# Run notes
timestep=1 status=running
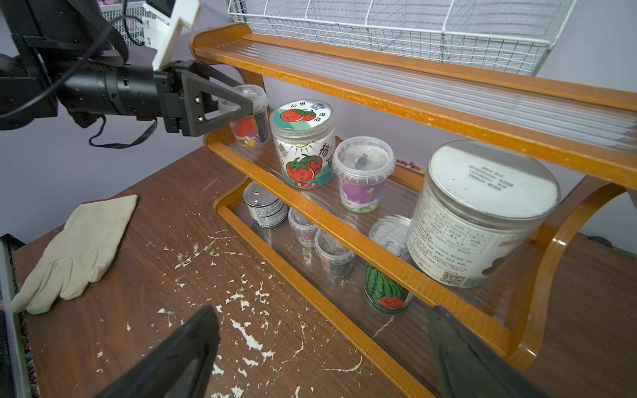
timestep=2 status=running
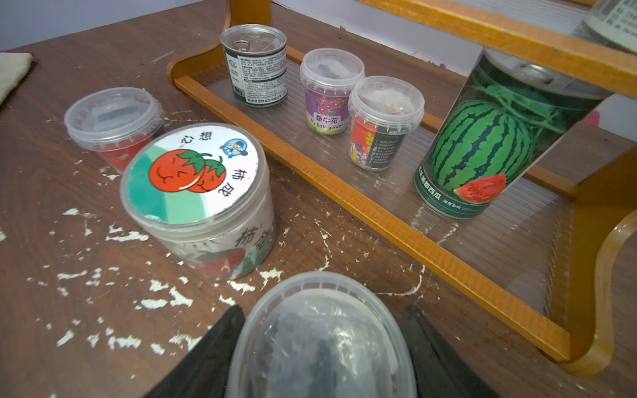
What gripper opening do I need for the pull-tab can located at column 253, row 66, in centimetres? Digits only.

6.6

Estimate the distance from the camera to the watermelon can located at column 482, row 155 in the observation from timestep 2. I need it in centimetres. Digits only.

16.3

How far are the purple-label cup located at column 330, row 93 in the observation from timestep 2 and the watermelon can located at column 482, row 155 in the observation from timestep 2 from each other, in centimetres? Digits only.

14.1

